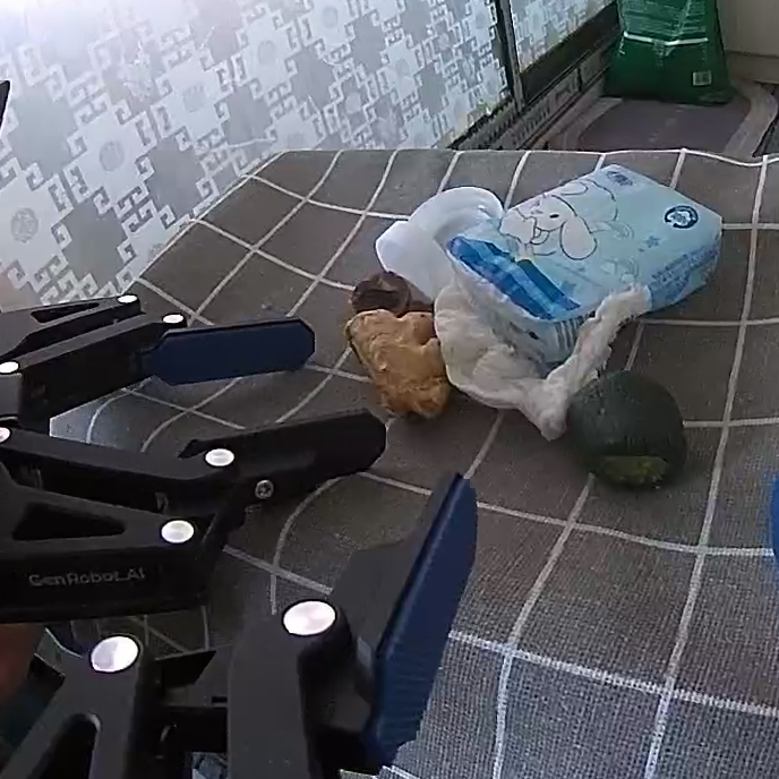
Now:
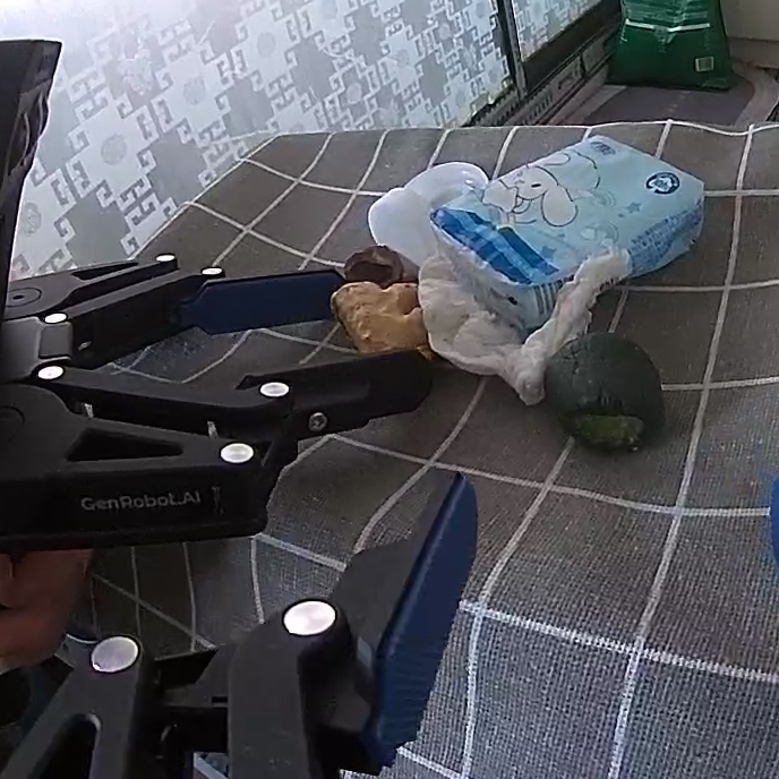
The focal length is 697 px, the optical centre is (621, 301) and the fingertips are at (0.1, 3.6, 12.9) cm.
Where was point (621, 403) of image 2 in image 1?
[646, 443]
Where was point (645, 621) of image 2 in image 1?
[674, 661]
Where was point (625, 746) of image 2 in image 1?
out of view
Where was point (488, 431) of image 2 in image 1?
[507, 466]
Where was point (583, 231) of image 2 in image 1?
[603, 265]
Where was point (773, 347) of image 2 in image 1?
out of view
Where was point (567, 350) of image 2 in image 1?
[591, 389]
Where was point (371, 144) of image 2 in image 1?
[380, 164]
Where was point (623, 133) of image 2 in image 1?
[637, 161]
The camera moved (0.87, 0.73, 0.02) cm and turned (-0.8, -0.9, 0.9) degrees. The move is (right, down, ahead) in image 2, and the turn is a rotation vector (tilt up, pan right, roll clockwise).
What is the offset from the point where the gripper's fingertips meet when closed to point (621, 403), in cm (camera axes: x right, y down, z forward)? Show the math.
Same point in image 1: (646, 443)
Lens distortion: small
Corrected for the turn = (646, 443) rotated by (0.8, 0.9, -0.9) degrees = (659, 432)
Disparity in x = 659 - 621 = 38 px
Pixels from centre = 659 - 621 = 38 px
Depth = (focal length · move right - pixels from centre · move ahead) / disparity = (697 · 0.87 - 38 · 0.02) / 38 = (606.39 - 0.76) / 38 = 605.63 / 38 = 15.9 cm
Right of the camera = (x - centre x) · depth / focal length = (621 - 621) · 15.9 / 697 = 0.0 cm
Down from the camera = (y - centre y) · depth / focal length = (403 - 301) · 15.9 / 697 = 2.3 cm
Offset = (right, down, depth) - fingertips = (0.0, 2.3, 15.9) - (0.1, 3.6, 12.9) = (-0.1, -1.3, 3.0) cm
If I closed now, would that point be between the fingertips? no
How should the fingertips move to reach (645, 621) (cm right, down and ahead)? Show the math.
Same point in image 1: (674, 661)
Lens distortion: too large to triangulate
Estimated depth ≈ 12.4 cm
Right of the camera ≈ 0.5 cm
Down from the camera ≈ 6.1 cm
Offset = (right, down, depth) - fingertips = (0.5, 6.1, 12.4) - (0.1, 3.6, 12.9) = (0.4, 2.5, -0.5) cm
If I closed now, would that point be between the fingertips? no
